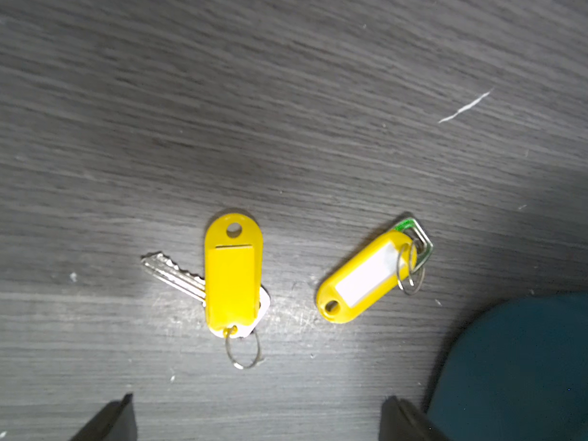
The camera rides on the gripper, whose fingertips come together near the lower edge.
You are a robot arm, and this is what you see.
<question>How much higher or lower than the tool line is the yellow-tagged key at (366, 278), as seen by the wrist camera? (Unit: centimeters) Answer in JSON. Positive means up.</question>
<answer>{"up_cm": 1.2}</answer>
<question>Where does the yellow-tagged key at (366, 278) sit, left or right, with respect to the gripper? Answer in JSON.</question>
<answer>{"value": "right"}</answer>
<question>The yellow-tagged key at (366, 278): still ahead of the fingertips after they advance 3.8 centimetres in the direction they face? Answer in JSON.</question>
<answer>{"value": true}</answer>
